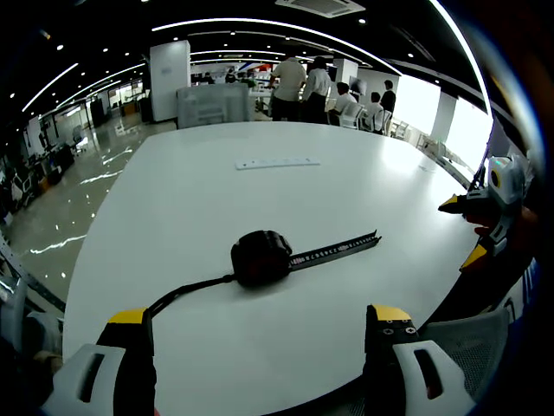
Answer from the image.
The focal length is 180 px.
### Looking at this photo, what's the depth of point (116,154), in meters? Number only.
2.630

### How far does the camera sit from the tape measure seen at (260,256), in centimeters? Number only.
23.5

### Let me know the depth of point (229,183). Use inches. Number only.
18.7

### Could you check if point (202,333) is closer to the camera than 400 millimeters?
yes

